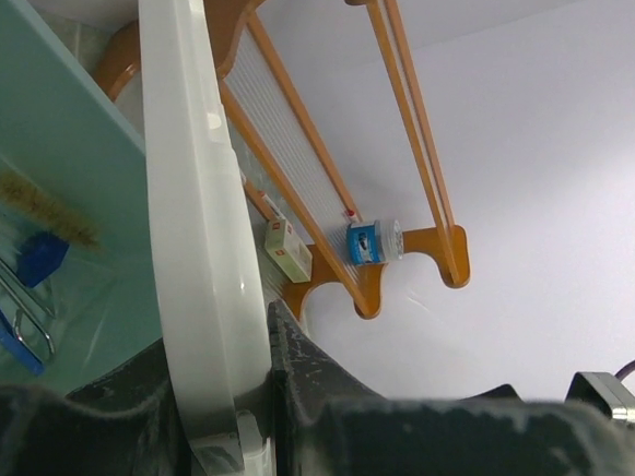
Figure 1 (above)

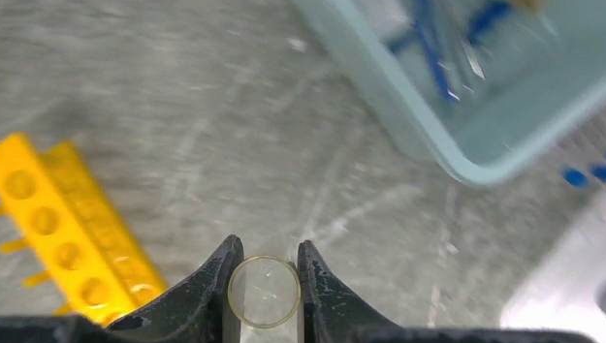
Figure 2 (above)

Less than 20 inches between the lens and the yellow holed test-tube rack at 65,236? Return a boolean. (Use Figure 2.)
true

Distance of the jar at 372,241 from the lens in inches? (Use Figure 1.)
about 27.1 inches

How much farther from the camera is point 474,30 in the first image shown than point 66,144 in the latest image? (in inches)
17.3 inches

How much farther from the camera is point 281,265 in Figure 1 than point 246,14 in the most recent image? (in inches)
14.3 inches

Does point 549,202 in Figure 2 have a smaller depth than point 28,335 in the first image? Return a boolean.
false

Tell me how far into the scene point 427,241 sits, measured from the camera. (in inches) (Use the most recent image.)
about 16.9 inches

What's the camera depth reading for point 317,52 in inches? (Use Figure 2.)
about 16.6 inches

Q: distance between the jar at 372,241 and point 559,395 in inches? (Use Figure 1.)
about 18.9 inches

